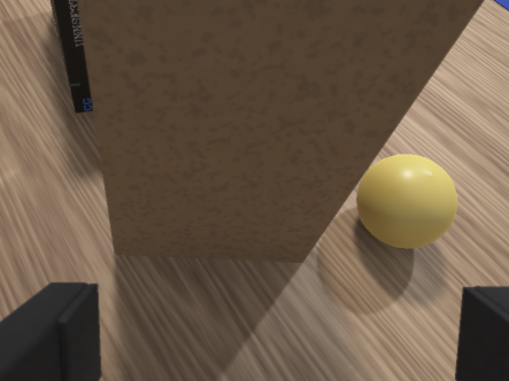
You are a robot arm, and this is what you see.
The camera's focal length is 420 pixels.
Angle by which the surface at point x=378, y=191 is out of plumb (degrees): 28
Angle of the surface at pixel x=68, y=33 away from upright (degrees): 0
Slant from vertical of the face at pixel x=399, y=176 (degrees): 56
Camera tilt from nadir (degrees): 36
